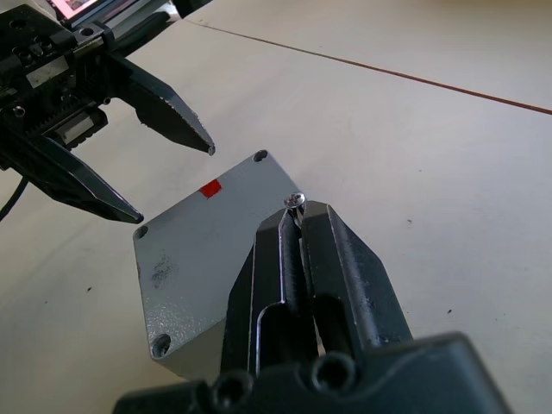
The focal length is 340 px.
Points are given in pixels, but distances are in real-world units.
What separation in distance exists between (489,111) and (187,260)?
207 millimetres

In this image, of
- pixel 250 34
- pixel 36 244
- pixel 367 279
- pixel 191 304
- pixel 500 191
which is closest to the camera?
pixel 367 279

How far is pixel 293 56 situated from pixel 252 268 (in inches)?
12.59

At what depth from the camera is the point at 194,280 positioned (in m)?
0.128

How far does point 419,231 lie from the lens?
0.552ft

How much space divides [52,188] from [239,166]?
8.7cm

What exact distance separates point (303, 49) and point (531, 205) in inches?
10.57

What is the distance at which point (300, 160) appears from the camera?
0.224 m

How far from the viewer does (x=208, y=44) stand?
48.8 cm

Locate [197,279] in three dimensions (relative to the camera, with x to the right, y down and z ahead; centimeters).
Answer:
(-2.9, 2.8, 12.8)

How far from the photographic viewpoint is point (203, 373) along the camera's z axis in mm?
120

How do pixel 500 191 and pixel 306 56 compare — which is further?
pixel 306 56

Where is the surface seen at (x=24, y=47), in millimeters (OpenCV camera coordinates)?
(-106, -67, 142)

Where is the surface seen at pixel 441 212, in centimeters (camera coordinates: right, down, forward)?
(8.6, 0.4, 17.3)

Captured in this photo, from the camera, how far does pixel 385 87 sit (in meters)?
0.261

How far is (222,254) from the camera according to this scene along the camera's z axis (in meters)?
0.128

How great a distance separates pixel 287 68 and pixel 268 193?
0.231 meters

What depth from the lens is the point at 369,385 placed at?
51 mm

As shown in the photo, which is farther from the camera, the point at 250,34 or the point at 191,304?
the point at 250,34

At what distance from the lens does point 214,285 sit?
0.402 feet

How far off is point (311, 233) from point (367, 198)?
121 mm

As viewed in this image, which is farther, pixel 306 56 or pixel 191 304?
pixel 306 56

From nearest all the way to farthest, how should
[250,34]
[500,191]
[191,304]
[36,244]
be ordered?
[191,304] → [500,191] → [36,244] → [250,34]
